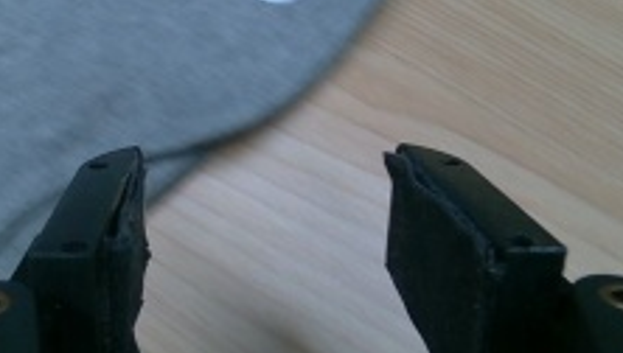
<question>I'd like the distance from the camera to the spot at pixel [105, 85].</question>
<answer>149 mm.</answer>
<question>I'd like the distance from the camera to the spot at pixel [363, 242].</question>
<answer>145 mm.</answer>
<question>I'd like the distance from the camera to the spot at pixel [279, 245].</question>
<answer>140 mm.</answer>
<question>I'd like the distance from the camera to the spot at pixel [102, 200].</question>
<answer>79 mm.</answer>
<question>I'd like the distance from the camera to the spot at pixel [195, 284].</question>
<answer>132 mm.</answer>
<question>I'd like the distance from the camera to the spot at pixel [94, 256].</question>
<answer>67 mm.</answer>
